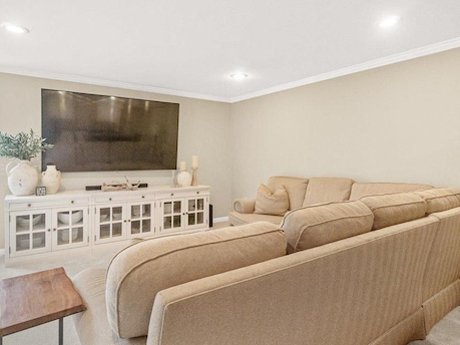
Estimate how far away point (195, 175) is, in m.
4.92
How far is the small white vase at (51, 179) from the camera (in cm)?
380.2
